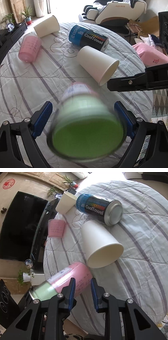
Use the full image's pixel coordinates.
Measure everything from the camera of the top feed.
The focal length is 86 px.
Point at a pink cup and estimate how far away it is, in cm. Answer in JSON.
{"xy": [29, 49], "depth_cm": 18.8}
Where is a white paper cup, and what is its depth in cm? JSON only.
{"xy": [97, 63], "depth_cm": 17.1}
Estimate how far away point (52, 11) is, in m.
1.978
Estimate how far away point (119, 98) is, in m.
0.197
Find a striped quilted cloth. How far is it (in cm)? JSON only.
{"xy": [28, 87], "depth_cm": 18.8}
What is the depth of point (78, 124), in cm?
6.7
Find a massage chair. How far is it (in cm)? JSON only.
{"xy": [113, 13], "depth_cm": 113.8}
